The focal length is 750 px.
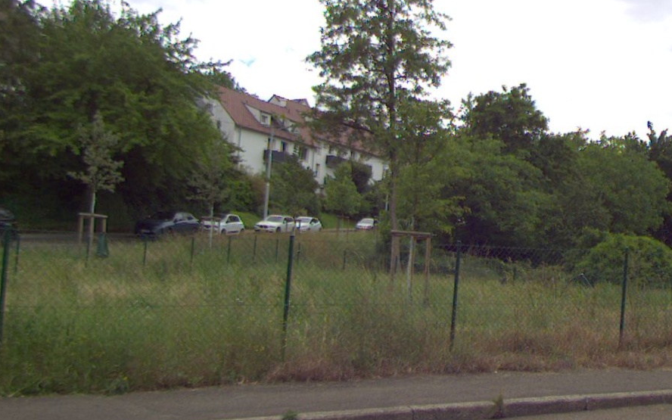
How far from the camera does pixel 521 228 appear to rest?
49489 mm

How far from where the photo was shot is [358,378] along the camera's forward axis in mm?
8174

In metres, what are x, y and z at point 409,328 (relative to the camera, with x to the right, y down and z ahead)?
(0.92, 1.43, 9.27)

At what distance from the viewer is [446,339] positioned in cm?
917

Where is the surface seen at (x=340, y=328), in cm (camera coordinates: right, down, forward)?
(8, 139, 912)

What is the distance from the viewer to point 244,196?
65549mm

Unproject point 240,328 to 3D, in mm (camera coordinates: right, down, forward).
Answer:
(-1043, 1296, 8657)

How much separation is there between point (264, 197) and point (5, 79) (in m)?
27.5

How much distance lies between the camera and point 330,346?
8569 mm

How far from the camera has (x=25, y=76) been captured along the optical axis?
40694 millimetres

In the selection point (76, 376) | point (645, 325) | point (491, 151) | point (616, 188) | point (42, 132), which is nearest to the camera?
point (76, 376)

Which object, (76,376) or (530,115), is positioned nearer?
(76,376)

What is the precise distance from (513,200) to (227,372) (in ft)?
165

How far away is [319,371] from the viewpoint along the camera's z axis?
8.44 meters

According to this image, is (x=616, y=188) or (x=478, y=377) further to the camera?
(x=616, y=188)

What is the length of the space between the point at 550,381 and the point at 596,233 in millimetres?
39150

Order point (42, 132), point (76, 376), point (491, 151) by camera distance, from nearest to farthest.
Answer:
point (76, 376)
point (42, 132)
point (491, 151)

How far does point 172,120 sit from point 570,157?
1375 inches

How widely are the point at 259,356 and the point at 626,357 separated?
4838 millimetres

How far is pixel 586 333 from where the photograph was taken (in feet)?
32.9

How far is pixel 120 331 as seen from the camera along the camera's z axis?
27.1 feet

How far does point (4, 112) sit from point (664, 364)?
35.9m

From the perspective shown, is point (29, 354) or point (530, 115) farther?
point (530, 115)
